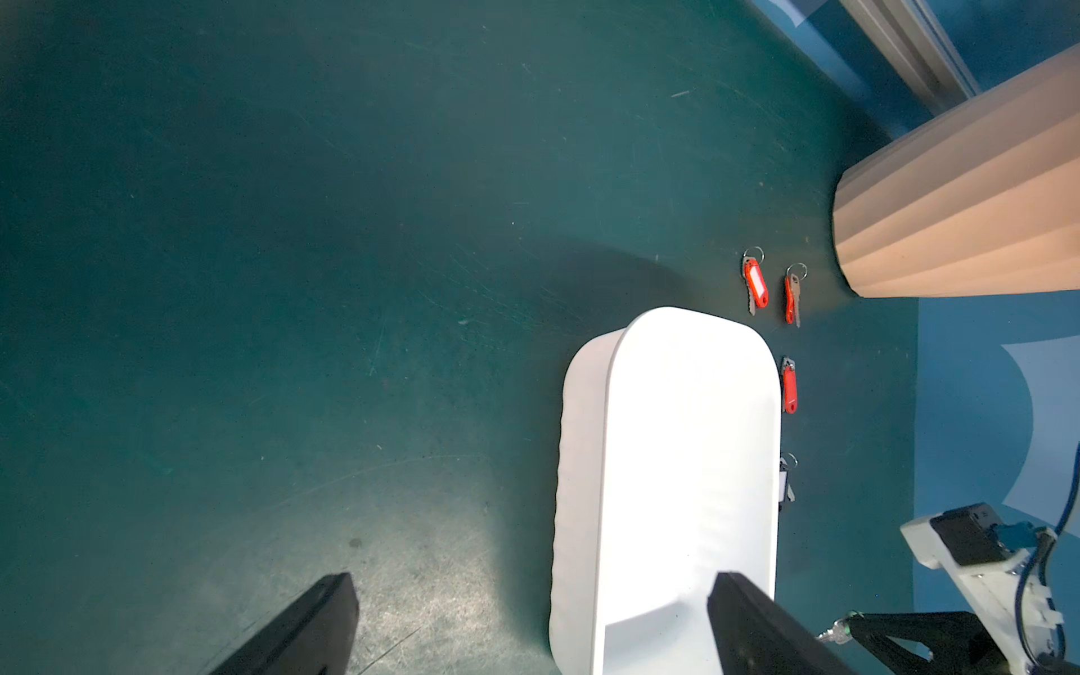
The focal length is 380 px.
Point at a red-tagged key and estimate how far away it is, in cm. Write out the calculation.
Position in the image: (789, 378)
Opposite edges: (787, 357), (791, 412)
Size in the image = √((791 − 787)² + (412 − 357)²) = 55 px
Actual size ≈ 5.4 cm
Distance = focal length × actual size / size in the image = 380 × 5.4 / 55 = 37.3 cm
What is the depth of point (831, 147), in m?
0.429
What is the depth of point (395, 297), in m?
0.206
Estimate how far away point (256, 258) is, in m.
0.177
